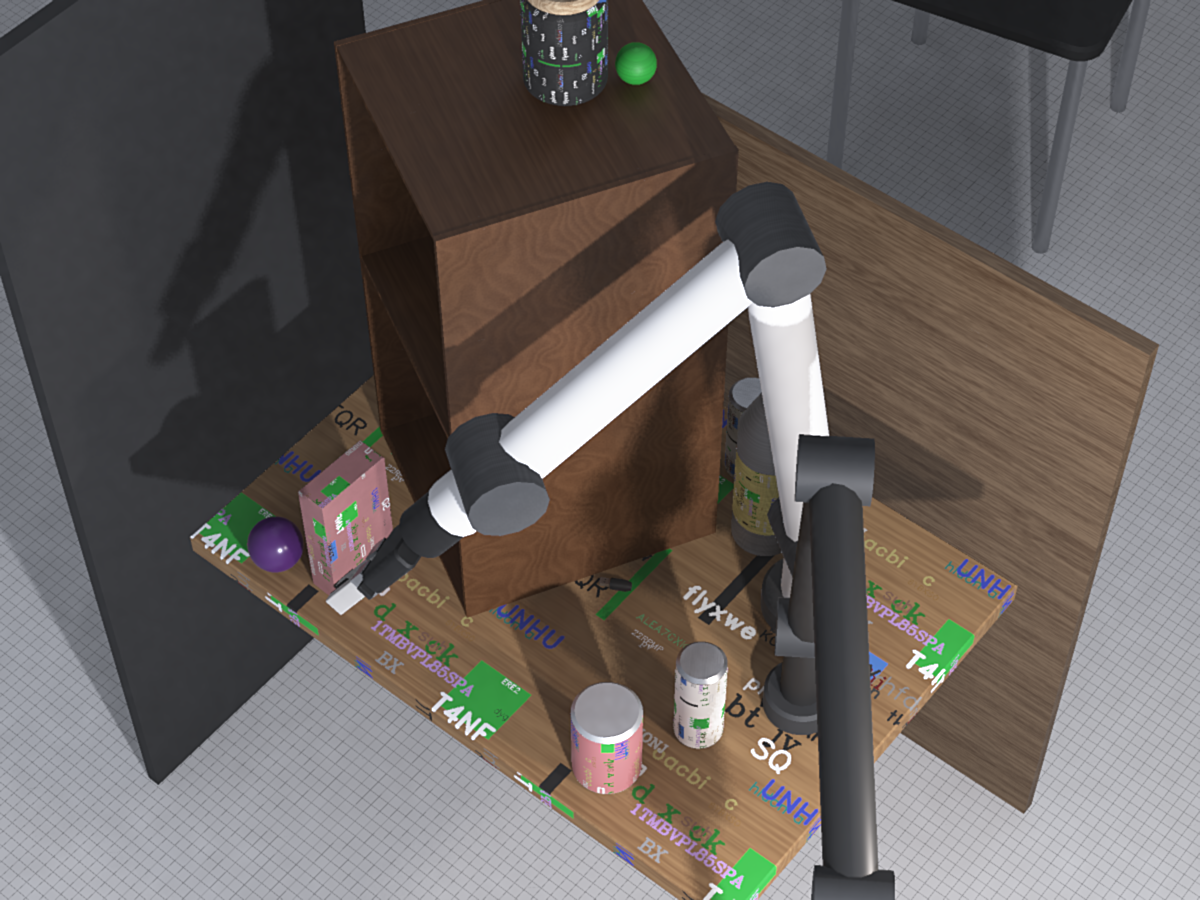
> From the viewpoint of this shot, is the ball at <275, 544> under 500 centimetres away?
Yes.
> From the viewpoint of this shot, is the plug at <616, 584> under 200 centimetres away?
No.
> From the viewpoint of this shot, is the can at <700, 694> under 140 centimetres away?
No.
